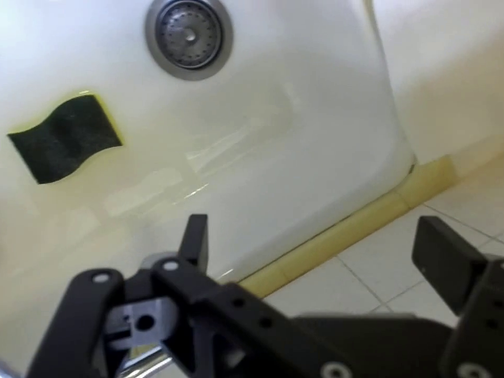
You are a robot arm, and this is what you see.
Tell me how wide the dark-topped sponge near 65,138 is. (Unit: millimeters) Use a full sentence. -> The width across the dark-topped sponge near 65,138 works out to 70 millimeters.
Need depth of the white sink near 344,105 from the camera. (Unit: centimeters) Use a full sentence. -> Relative to the camera, the white sink near 344,105 sits at a depth of 46.0 centimeters.
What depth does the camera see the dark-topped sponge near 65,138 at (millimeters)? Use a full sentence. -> From the lens, the dark-topped sponge near 65,138 is about 469 millimeters away.
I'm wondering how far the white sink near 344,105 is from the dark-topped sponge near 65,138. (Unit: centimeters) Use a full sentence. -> The segment joining the dark-topped sponge near 65,138 and the white sink near 344,105 has a length of 34.0 centimeters.
